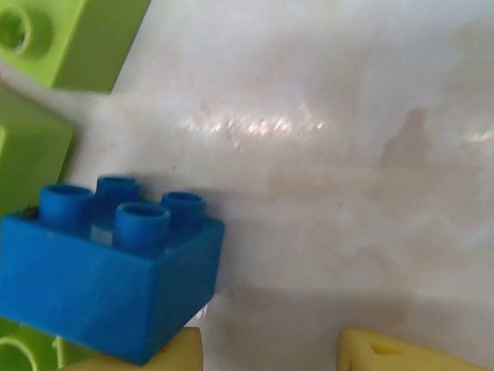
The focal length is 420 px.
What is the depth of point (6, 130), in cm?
8.1
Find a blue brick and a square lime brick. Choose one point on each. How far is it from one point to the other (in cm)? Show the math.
Blue brick: at (105, 271), depth ≈ 6.9 cm
Square lime brick: at (56, 0), depth ≈ 7.7 cm
Offset in the image plane ≈ 5.0 cm
Depth offset = 7.7 − 6.9 = 0.8 cm
Distance = √(offset in the image plane² + depth offset²) = √(5.0² + 0.8²) = 5.1 cm
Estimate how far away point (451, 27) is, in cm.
7.8
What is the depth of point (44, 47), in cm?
7.8
